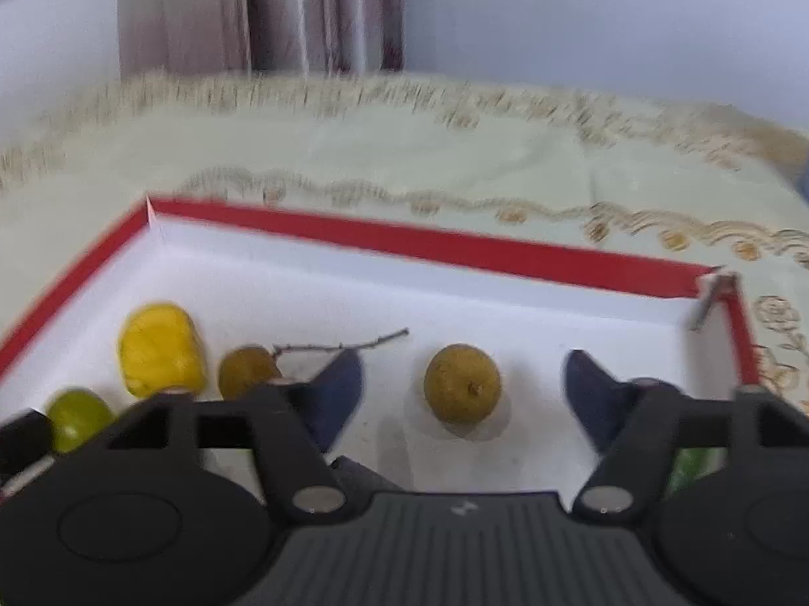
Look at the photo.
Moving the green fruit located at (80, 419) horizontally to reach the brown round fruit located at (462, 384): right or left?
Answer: right
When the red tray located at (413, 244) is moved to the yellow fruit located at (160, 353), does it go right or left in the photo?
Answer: left
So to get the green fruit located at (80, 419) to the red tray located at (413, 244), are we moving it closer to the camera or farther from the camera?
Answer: farther
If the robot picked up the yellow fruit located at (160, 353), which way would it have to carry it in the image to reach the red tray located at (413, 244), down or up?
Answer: up
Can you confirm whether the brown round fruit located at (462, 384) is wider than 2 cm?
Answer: yes
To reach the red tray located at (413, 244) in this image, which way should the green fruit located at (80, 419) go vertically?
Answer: up
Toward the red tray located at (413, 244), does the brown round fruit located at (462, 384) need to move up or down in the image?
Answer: up
